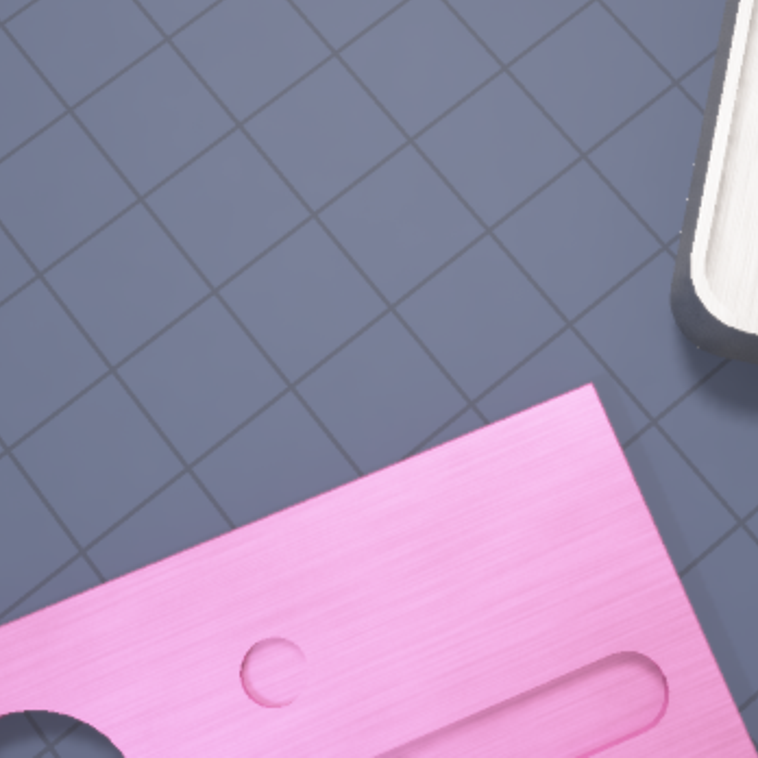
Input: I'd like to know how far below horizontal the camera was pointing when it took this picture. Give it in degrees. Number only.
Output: 78
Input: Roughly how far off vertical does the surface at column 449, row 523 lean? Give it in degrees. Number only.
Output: 90
